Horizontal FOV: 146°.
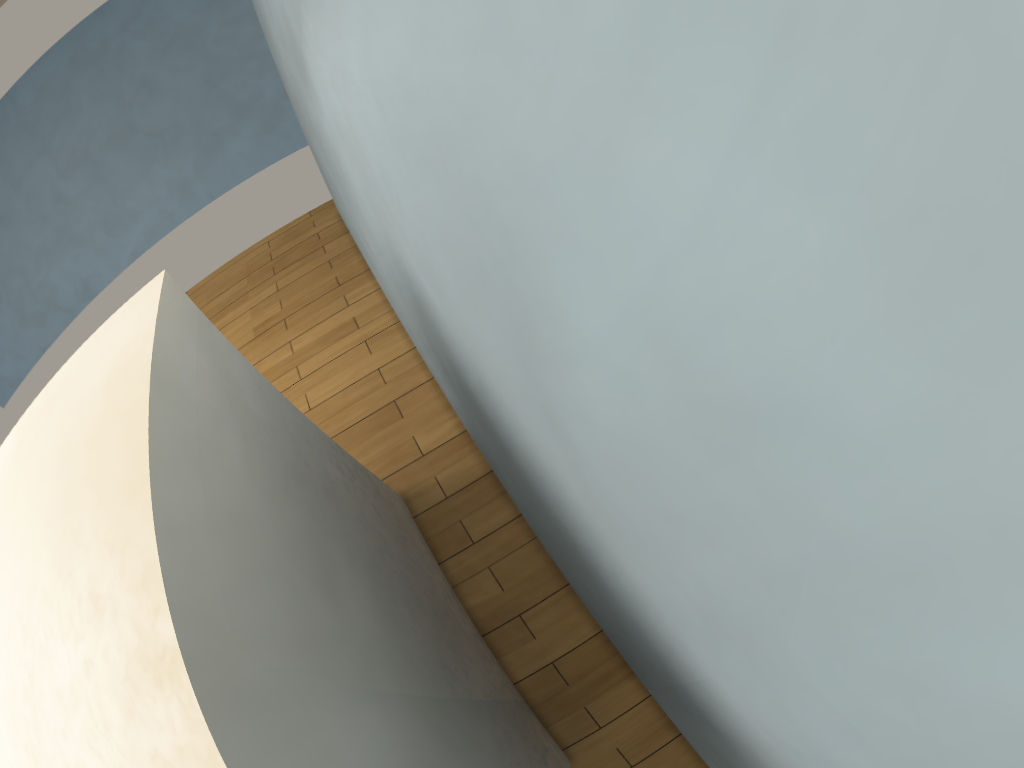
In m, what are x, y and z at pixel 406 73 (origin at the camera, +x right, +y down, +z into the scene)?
(-0.061, -0.180, 0.179)

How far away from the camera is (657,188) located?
9.0 centimetres

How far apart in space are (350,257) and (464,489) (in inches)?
63.58

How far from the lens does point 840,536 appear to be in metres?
0.083

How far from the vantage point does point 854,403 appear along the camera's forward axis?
66 millimetres

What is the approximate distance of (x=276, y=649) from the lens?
0.972 feet

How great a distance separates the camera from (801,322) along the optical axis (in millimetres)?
71

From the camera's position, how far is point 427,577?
1062 mm

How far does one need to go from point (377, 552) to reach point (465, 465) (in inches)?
27.65

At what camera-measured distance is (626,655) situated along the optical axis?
3.010 feet

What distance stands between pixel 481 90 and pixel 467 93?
0.047 ft

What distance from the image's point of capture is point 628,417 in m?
0.181

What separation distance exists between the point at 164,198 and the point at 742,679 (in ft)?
16.912

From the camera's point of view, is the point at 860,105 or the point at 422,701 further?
the point at 422,701

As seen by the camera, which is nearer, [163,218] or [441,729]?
[441,729]

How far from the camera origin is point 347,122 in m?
0.424

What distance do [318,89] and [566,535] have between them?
2.847 feet

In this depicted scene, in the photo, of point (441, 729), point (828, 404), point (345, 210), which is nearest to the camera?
point (828, 404)

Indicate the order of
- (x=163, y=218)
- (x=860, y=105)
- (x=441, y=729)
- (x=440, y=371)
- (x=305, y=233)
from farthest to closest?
(x=163, y=218) → (x=305, y=233) → (x=440, y=371) → (x=441, y=729) → (x=860, y=105)

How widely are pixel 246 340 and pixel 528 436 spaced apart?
222.7 cm

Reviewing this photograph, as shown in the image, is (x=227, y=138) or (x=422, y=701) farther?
(x=227, y=138)

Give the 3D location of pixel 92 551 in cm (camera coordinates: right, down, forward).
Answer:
(-42.6, 17.0, 22.1)

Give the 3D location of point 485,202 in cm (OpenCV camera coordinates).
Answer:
(-1.4, -9.4, 19.4)
